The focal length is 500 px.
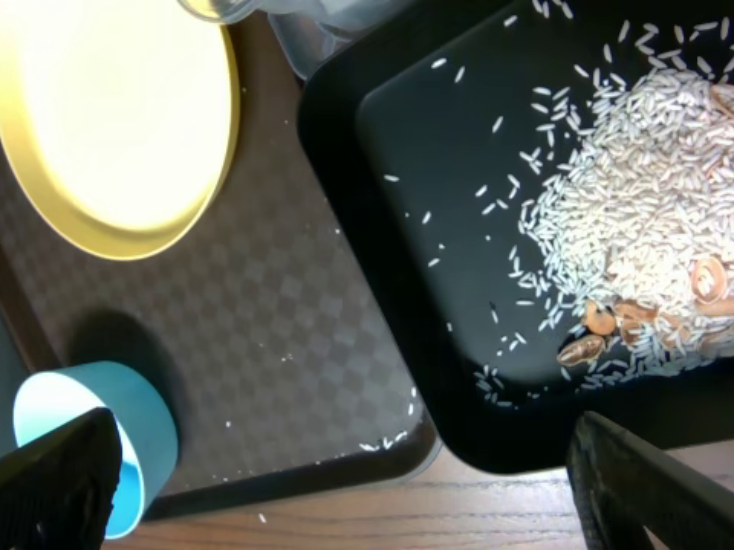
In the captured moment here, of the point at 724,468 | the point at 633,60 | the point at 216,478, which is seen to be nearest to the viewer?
the point at 633,60

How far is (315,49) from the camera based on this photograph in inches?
9.22

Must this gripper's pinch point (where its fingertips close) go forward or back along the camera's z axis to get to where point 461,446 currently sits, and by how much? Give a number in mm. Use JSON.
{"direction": "forward", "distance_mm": 131}

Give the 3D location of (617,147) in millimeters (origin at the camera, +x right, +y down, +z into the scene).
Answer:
(99, -51, 201)

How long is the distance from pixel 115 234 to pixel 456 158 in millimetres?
216

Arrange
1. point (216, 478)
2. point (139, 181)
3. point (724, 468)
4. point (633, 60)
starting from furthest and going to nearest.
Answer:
point (216, 478), point (139, 181), point (724, 468), point (633, 60)

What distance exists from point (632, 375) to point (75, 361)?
36.4 centimetres

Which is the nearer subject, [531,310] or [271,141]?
[531,310]

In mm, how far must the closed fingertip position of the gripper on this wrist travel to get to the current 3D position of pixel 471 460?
142

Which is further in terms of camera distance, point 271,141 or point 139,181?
point 139,181

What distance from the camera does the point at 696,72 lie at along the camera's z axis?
0.187 metres

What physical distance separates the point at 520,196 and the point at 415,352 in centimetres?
8.5

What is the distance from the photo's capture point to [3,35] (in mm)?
286

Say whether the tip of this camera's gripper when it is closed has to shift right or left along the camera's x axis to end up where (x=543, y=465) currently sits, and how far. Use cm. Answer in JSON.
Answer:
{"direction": "right", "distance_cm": 7.9}

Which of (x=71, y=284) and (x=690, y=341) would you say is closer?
(x=690, y=341)

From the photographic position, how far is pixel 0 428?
36.8 centimetres

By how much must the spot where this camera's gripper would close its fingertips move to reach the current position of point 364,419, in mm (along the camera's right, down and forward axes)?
(4, 46, 184)

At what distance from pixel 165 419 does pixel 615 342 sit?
266 millimetres

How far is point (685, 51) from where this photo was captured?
18.7 centimetres

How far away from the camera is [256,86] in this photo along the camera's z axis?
0.252m

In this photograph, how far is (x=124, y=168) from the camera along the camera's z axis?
0.296 m

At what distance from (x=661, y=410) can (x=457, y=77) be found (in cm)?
16.2

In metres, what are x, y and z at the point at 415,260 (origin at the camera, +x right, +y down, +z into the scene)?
(0.023, -0.007, 0.245)

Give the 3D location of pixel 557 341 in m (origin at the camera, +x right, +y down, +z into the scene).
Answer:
(0.086, 0.030, 0.230)

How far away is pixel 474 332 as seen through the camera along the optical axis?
9.59 inches

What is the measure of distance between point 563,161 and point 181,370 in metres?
0.258

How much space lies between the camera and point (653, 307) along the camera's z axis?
0.210 meters
